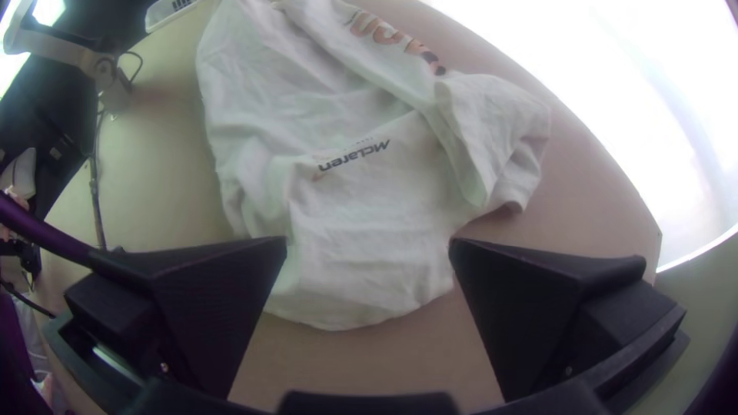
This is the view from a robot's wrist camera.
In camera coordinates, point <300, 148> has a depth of 28 centimetres.
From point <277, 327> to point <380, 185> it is 18 centimetres.
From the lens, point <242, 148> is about 26 centimetres away.
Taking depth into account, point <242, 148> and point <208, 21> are 46 centimetres apart.
